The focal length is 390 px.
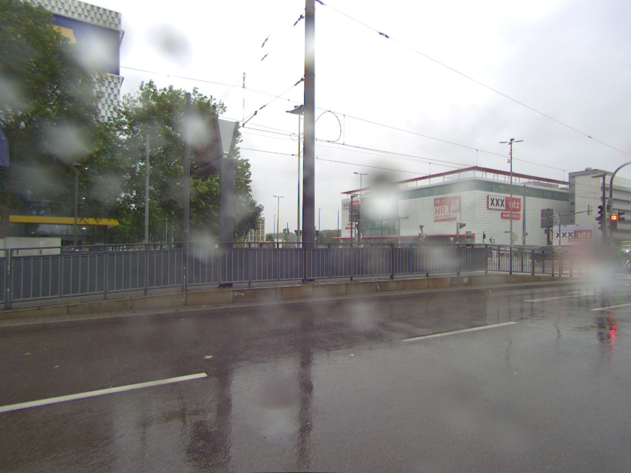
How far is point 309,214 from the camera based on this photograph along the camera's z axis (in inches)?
387

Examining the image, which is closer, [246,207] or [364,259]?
[364,259]

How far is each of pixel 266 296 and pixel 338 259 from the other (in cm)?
228

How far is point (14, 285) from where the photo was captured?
615cm

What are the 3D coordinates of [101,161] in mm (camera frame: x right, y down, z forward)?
(-18003, -6052, 31848)

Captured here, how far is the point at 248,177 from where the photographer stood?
39923 mm

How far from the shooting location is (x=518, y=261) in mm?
14411

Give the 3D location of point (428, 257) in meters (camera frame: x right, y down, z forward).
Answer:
(3.34, 0.59, 11.70)

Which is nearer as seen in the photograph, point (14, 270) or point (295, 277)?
point (14, 270)

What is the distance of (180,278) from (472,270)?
9.24 metres

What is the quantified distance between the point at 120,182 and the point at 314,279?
103 ft

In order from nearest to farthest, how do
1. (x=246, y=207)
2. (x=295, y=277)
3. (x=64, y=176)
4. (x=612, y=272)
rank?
(x=295, y=277)
(x=612, y=272)
(x=64, y=176)
(x=246, y=207)

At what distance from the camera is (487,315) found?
13278 millimetres

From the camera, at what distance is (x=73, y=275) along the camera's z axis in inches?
261

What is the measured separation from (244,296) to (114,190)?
31.0m

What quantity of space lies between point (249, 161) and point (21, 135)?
64.5ft

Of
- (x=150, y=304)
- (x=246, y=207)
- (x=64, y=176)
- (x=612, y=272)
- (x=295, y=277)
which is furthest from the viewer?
(x=246, y=207)

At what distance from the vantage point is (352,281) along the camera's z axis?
388 inches

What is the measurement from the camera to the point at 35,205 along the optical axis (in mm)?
46041

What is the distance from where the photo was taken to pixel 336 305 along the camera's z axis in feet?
29.7

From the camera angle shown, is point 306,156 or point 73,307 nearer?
point 73,307

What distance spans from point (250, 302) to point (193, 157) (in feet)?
13.1

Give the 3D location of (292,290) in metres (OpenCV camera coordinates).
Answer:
(-0.54, 1.19, 8.91)
